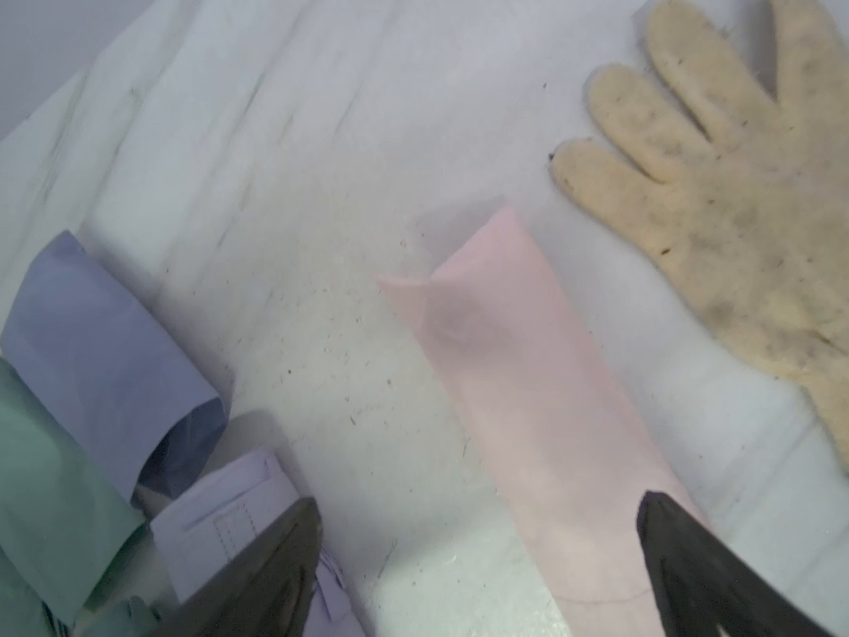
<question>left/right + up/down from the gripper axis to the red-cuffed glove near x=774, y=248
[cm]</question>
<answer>12.3 centimeters right, then 4.4 centimeters up.</answer>
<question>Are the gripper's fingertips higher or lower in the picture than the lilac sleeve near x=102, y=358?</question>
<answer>Lower.</answer>
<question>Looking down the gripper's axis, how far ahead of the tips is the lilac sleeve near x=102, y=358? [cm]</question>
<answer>11.5 centimeters.</answer>
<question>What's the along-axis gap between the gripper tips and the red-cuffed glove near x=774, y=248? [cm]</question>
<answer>8.3 centimeters.</answer>
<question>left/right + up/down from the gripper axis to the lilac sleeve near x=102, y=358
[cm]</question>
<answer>22.6 centimeters left, then 3.0 centimeters down.</answer>
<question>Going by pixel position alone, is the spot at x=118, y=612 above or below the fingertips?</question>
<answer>Below.</answer>
